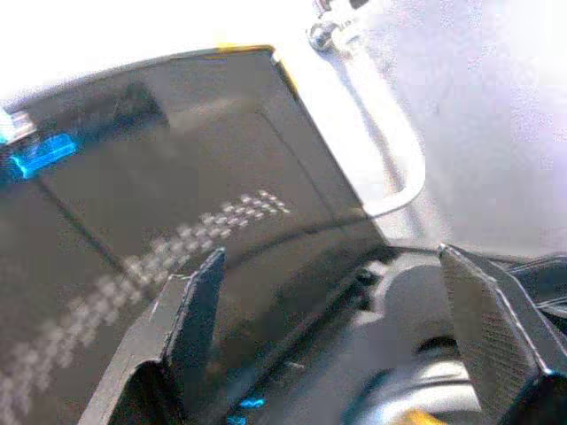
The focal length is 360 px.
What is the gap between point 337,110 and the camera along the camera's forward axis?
0.618m

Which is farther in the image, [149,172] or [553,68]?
[553,68]

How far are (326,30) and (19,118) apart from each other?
0.466 m

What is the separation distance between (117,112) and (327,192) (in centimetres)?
21.9

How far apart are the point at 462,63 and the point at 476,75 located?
30mm

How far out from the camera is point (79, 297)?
0.281 m

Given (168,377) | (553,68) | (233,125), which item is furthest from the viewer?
(553,68)

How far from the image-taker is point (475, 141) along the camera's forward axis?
62.5cm

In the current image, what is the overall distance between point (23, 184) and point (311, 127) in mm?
267

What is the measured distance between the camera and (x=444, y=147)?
2.213 ft

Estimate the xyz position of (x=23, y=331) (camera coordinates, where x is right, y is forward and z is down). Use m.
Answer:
(-0.194, 0.263, 0.093)

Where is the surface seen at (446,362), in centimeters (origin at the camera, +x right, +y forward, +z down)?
(18.4, 39.6, 17.5)

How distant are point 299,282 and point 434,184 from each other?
18.67 inches

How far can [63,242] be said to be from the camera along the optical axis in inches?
10.83

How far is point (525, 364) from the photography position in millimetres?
67

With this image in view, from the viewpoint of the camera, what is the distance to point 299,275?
14.83 inches

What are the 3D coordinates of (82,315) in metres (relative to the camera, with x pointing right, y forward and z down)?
(-0.161, 0.283, 0.087)

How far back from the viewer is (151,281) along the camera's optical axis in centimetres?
31.0

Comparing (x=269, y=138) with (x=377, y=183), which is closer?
(x=269, y=138)

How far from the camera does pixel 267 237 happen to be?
14.30 inches

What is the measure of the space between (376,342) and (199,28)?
0.475 metres

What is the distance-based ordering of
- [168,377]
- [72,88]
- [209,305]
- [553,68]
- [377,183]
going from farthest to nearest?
[377,183]
[553,68]
[72,88]
[209,305]
[168,377]

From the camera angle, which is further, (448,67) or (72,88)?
(448,67)
